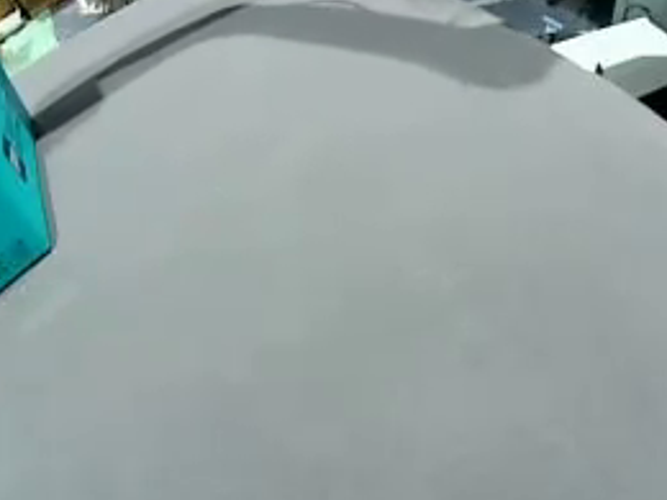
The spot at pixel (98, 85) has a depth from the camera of 75.9 centimetres.
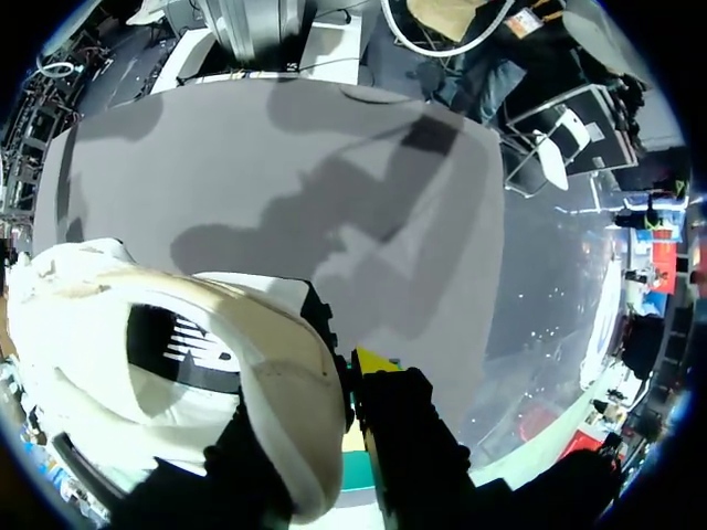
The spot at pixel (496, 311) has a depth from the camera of 145.7 centimetres.
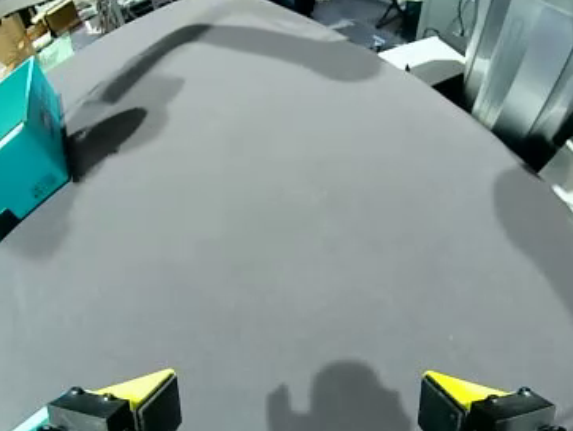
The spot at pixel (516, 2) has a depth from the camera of 47.6 centimetres.
